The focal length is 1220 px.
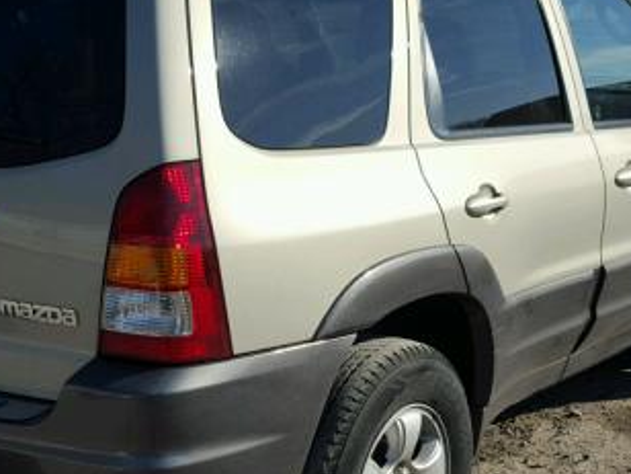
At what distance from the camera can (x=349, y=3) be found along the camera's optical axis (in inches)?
128

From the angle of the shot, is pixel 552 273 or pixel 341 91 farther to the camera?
pixel 552 273

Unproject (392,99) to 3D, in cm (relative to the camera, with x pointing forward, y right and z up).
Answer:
(330, 21, 37)

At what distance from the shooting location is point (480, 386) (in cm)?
373

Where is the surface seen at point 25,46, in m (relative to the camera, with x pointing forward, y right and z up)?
(2.79, -0.66, 0.44)

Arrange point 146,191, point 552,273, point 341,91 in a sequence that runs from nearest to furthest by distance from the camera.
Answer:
point 146,191, point 341,91, point 552,273

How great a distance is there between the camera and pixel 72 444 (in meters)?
2.68

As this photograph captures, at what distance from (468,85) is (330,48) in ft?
2.14

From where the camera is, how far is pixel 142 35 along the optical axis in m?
2.70

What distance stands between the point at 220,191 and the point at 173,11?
0.41 metres

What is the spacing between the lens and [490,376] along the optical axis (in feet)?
12.2

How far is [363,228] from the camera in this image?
306 cm

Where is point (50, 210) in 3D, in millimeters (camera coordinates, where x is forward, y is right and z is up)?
(2705, -591, 59)

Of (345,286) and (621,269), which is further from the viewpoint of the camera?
(621,269)

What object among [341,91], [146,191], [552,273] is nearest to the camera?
[146,191]

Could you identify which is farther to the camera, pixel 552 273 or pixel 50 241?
pixel 552 273

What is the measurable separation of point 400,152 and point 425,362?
0.56 meters

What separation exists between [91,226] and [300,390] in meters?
0.63

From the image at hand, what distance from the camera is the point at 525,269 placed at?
379 centimetres

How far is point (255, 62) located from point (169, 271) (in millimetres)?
583

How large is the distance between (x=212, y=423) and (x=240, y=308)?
0.26 m

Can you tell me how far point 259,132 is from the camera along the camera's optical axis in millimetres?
2870

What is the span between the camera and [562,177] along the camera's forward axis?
13.0 ft
